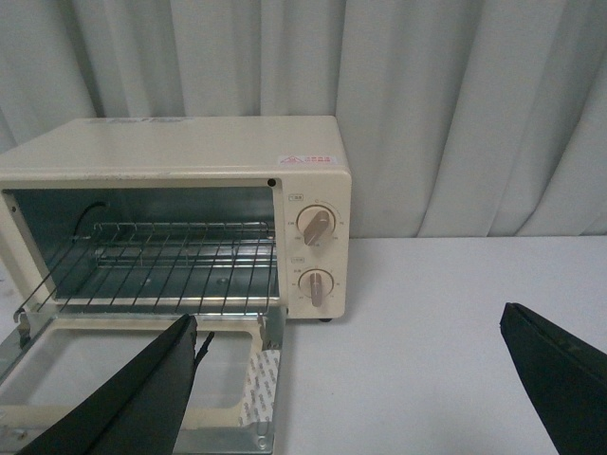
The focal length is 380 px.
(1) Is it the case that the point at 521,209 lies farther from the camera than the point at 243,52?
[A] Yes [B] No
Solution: A
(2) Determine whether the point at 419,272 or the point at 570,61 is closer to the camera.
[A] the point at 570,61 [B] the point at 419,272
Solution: A
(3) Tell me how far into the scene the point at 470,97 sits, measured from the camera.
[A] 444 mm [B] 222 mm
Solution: A
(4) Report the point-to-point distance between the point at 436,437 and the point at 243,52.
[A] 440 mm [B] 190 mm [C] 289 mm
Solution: A
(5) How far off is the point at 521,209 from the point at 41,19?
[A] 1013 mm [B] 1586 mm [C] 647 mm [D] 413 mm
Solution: C
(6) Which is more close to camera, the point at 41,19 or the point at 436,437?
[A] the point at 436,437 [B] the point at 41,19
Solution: A
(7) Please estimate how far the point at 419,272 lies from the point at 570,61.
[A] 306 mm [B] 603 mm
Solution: A
